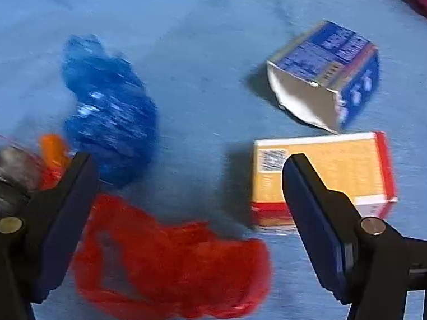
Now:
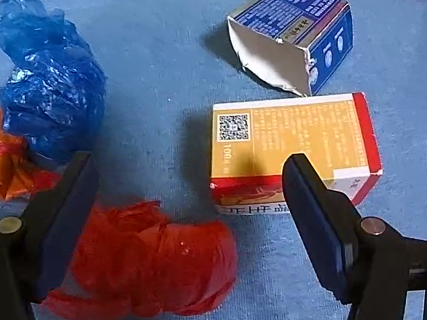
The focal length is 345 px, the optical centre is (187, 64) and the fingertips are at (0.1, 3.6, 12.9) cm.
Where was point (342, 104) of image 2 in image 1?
[365, 142]
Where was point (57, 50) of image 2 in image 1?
[119, 89]
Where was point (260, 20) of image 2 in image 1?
[297, 66]
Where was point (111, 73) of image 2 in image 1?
[163, 109]
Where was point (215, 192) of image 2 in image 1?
[256, 215]
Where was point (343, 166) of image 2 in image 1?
[363, 195]
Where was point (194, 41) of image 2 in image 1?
[238, 81]
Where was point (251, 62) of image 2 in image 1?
[288, 101]
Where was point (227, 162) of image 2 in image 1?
[267, 189]
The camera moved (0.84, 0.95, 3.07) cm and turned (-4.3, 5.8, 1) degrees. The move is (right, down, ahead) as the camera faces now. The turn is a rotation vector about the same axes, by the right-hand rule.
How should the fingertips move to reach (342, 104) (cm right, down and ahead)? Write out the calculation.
Match in image 1: (365, 142)
Lens distortion: too large to triangulate
Depth by eye ≈ 16.0 cm
Right of the camera ≈ 7.8 cm
Down from the camera ≈ 2.0 cm
From the fingertips = (right, down, depth) - fingertips = (7.8, 2.0, 16.0) - (0.1, 3.6, 12.9) = (7.7, -1.6, 3.1) cm
Between the fingers? no
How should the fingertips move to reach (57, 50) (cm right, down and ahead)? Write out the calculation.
Match in image 1: (119, 89)
Lens distortion: too large to triangulate
Depth by eye ≈ 20.5 cm
Right of the camera ≈ -8.1 cm
Down from the camera ≈ -0.9 cm
From the fingertips = (right, down, depth) - fingertips = (-8.1, -0.9, 20.5) - (0.1, 3.6, 12.9) = (-8.2, -4.5, 7.6) cm
Between the fingers? no
